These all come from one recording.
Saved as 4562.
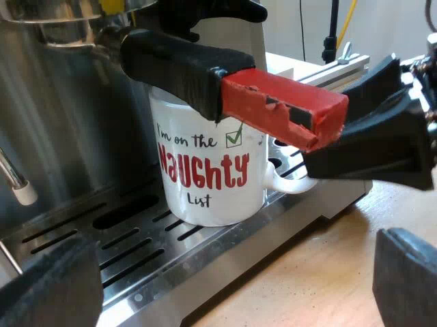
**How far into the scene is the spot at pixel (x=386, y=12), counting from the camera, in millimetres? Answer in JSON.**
{"estimate_mm": 1247}

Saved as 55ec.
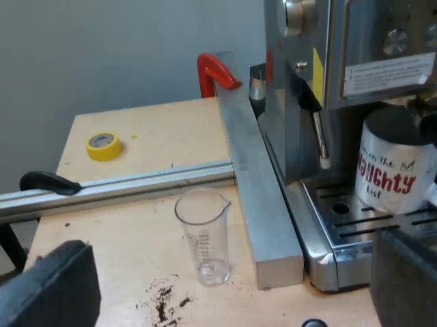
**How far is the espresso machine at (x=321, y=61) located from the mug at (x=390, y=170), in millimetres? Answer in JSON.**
{"estimate_mm": 169}

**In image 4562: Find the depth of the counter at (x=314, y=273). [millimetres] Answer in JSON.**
{"estimate_mm": 333}

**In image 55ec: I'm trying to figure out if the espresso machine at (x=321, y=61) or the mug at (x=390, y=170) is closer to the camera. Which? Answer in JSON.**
{"estimate": "espresso machine"}

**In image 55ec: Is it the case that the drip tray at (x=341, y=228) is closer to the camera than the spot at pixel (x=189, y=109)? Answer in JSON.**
{"estimate": true}

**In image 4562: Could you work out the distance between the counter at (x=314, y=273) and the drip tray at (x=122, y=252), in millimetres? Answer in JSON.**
{"estimate_mm": 152}

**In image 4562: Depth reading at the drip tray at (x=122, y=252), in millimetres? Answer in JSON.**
{"estimate_mm": 285}

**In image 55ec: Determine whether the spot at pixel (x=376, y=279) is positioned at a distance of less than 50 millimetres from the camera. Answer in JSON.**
{"estimate": false}

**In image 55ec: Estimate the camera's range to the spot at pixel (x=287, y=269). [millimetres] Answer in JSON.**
{"estimate_mm": 449}

